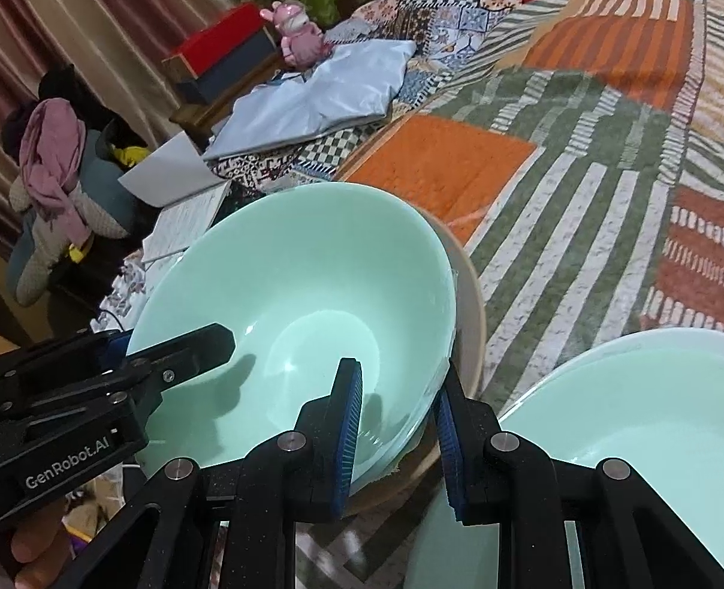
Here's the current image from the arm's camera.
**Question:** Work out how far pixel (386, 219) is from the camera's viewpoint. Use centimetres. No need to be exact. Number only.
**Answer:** 15

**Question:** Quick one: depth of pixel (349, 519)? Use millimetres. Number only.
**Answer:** 149

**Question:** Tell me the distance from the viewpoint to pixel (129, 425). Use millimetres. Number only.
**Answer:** 93

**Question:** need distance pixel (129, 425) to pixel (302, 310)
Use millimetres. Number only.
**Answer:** 103

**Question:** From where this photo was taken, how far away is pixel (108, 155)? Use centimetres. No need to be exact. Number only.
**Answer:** 83

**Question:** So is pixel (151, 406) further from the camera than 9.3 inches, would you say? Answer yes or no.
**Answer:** No

